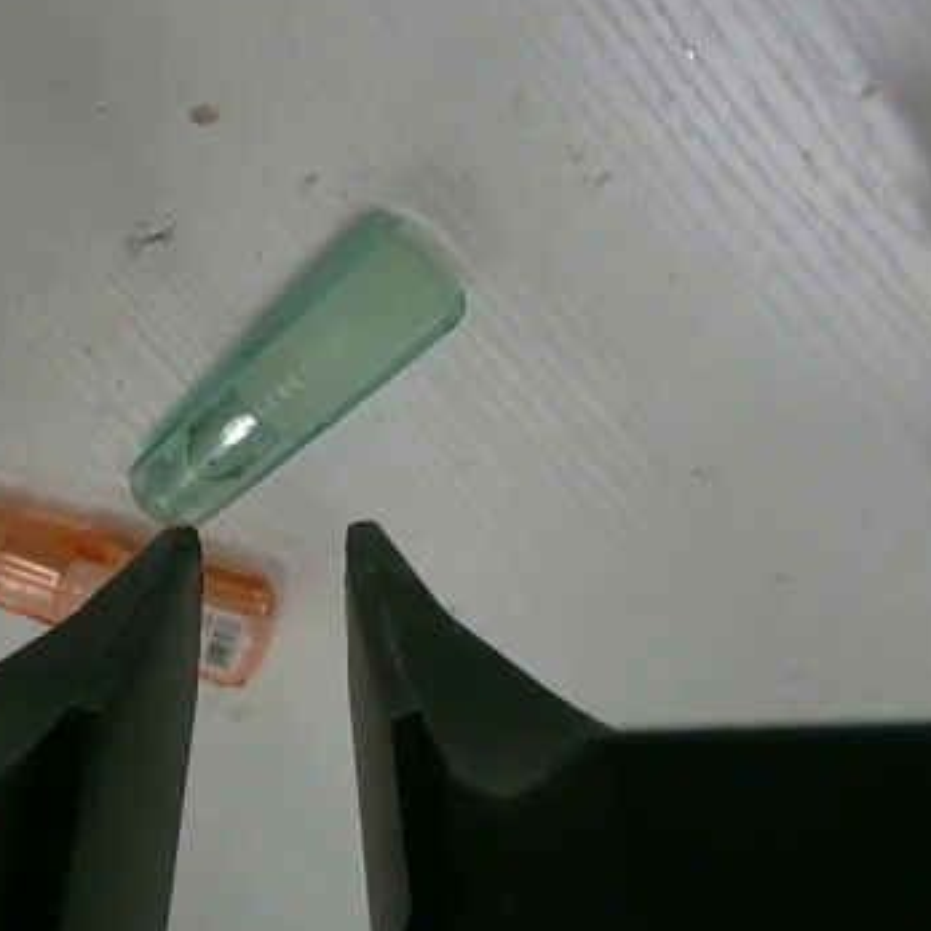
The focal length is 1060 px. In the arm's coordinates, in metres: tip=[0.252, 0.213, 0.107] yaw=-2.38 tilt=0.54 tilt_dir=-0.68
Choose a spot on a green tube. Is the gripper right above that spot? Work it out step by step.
Green tube: pixel (300, 402)
Where the gripper would land: (312, 389)
Offset right in the image ≈ -0.001 m
Offset up in the image ≈ -0.003 m
Image right, in the arm's axes = (cos(yaw), sin(yaw)) = (cos(-2.38), sin(-2.38)) = (-0.724, -0.690)
Image up, in the arm's axes = (-sin(yaw), cos(yaw)) = (0.690, -0.724)
Move = offset right * image right + offset up * image up = -0.001 * (-0.724, -0.690) + (-0.003) * (0.690, -0.724) = (-0.001, 0.003) m
Target = tip + move = (0.252, 0.213) + (-0.001, 0.003) = (0.251, 0.216) m
Distance to move = sqrt((-0.001)^2 + 0.003^2) = 0.003 m
Lined up (within 0.02 m)? 0.003 < 0.02, so yes
